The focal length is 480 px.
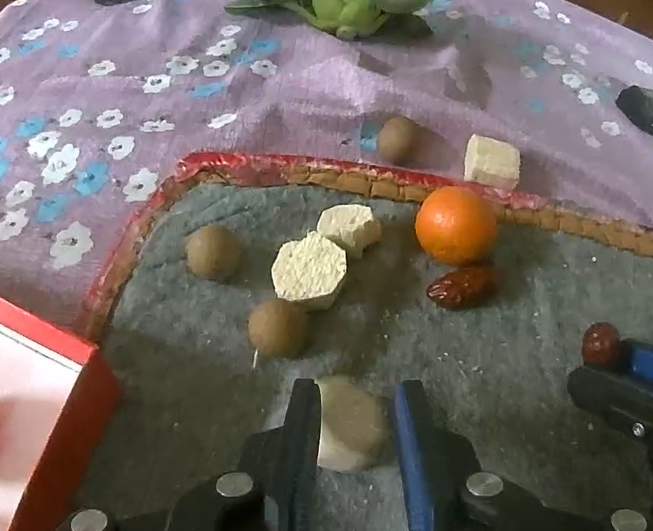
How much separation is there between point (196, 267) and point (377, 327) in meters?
0.07

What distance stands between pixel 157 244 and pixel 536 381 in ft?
0.57

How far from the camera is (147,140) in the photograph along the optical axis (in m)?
0.25

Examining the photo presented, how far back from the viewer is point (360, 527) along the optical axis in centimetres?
14.0

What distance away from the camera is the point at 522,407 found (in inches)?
6.81

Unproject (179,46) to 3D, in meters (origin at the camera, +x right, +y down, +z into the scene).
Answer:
(-0.114, -0.168, 0.327)

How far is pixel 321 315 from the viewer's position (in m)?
0.18

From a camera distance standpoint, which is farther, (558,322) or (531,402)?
(558,322)

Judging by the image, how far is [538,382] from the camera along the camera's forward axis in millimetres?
180

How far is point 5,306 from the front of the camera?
0.472 feet

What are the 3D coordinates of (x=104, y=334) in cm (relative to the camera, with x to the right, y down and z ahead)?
(-8.8, 2.6, 17.3)

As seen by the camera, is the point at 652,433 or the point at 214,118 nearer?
the point at 652,433

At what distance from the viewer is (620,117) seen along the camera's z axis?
1.136 ft

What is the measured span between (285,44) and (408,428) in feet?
1.03

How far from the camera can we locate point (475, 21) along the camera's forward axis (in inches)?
16.57

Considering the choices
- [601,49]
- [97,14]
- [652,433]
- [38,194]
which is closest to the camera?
[652,433]

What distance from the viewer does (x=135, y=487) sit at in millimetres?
139

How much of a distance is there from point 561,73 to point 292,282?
35.3cm

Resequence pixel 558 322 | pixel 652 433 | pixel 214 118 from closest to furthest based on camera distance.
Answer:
1. pixel 652 433
2. pixel 558 322
3. pixel 214 118

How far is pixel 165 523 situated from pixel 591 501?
160mm

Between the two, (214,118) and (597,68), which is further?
(597,68)

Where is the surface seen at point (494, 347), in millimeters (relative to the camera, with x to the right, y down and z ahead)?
(70, 34, 189)
